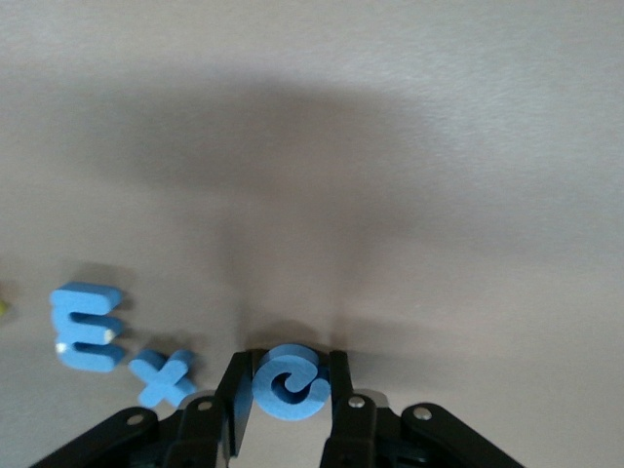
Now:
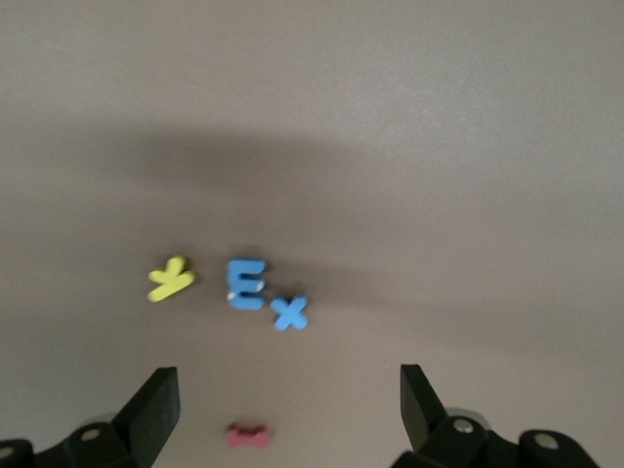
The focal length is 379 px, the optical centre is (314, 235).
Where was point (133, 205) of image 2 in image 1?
out of view
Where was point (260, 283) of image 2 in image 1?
[109, 331]
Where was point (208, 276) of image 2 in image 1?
[25, 310]
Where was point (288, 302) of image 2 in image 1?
[159, 365]
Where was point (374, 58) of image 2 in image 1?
out of view
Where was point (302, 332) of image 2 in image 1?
hidden
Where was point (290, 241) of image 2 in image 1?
[162, 262]
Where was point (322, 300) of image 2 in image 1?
[220, 364]
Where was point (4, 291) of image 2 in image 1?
out of view
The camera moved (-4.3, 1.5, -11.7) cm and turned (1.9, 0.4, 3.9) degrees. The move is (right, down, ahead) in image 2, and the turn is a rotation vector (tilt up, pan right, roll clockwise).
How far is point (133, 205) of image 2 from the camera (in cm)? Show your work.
Same point in image 1: out of view, so can't triangulate
Depth ≈ 25.9 cm
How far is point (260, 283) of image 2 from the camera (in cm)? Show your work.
Same point in image 1: (109, 331)
Lens distortion: small
With the camera's turn undone = (109, 331) rotated by (-1.9, -0.4, -3.9) degrees = (111, 359)
Parallax in x = 111 − 260 = -149 px
Pixels from centre = 111 − 314 = -203 px
Depth = (focal length × move right − pixels from centre × move ahead) ÷ parallax = (379 × (-4.3) − (-203) × (-11.7)) ÷ (-149) = (-1629.7 − 2375.1) ÷ (-149) = -4004.8 ÷ (-149) = 26.9 cm
